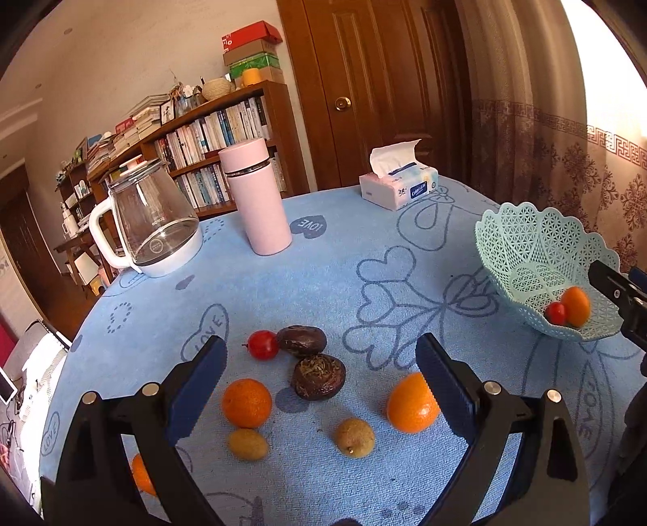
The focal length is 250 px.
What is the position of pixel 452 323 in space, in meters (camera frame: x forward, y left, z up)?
(0.206, -0.123, -0.053)

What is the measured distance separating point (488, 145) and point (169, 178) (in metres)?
1.016

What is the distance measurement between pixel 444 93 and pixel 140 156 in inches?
47.70

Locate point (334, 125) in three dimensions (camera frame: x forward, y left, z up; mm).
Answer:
(1060, -64, 678)

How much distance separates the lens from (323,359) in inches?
7.36

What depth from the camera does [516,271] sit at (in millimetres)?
232

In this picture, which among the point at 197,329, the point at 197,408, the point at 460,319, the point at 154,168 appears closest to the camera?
the point at 197,408

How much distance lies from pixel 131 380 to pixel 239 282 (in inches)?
7.62

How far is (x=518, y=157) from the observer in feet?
1.910

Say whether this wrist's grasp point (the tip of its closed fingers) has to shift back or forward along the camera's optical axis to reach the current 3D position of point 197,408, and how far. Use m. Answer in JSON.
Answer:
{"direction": "back", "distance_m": 0.054}

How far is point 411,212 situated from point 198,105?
114.9 cm

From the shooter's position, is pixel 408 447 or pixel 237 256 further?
pixel 237 256

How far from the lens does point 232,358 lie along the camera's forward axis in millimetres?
221

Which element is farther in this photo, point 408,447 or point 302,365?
point 302,365

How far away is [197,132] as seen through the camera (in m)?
1.013

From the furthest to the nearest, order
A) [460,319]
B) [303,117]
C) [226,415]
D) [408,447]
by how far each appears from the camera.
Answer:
[303,117], [460,319], [226,415], [408,447]

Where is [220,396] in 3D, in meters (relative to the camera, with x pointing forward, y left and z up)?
(0.188, 0.090, -0.116)

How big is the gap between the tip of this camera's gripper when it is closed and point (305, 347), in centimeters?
6.8

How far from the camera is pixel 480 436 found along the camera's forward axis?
45 millimetres

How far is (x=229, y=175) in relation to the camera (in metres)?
0.300

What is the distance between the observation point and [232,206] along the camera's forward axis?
1.190 m

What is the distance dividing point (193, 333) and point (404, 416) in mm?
235

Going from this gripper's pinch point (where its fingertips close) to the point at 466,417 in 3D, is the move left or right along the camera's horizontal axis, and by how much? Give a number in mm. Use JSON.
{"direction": "right", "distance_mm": 48}

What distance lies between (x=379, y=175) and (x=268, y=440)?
40.7 centimetres

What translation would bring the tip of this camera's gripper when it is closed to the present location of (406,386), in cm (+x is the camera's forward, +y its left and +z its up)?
(1.3, -5.6, -4.4)

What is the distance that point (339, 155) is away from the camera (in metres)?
1.149

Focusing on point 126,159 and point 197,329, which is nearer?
point 197,329
